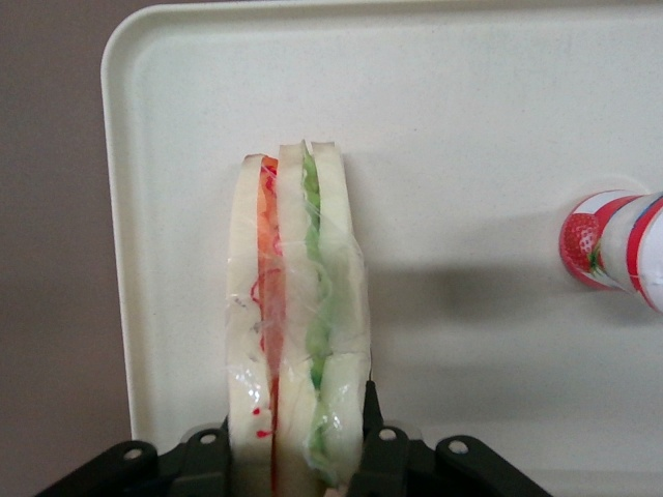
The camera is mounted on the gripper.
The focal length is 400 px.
Report the point-to-point distance between the spot at [307, 480] and the spot at [132, 147]. I need it in mm. Just the number.
Answer: 185
Quick check: how far is the spot at [374, 152] from the spot at [267, 370] (mm)? Just the number.
Answer: 132
Which has the larger depth value, the spot at [267, 370] or the spot at [574, 184]?
Answer: spot at [574, 184]
